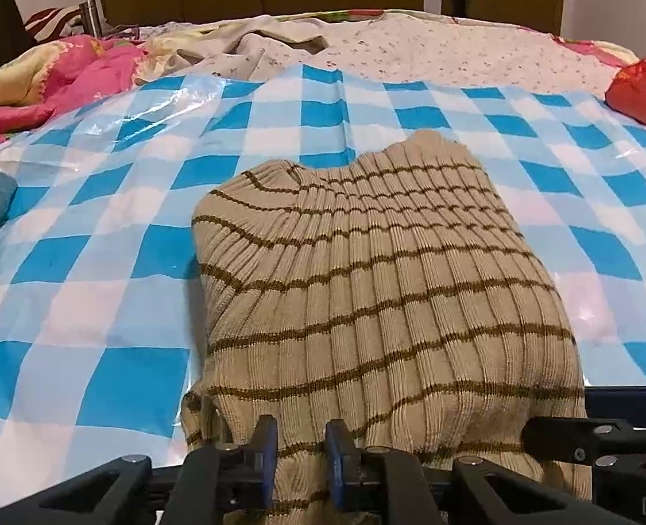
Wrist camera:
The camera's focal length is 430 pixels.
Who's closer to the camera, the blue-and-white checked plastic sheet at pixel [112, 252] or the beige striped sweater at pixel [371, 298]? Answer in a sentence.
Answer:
I'd say the beige striped sweater.
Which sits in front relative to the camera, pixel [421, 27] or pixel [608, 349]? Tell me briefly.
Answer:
Going with pixel [608, 349].
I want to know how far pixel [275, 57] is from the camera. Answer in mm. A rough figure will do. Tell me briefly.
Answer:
Maybe 658 millimeters.
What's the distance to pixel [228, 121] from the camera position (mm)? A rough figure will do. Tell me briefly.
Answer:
Approximately 460 millimeters.
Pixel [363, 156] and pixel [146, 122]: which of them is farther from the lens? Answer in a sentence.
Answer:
Pixel [146, 122] is the farther one.
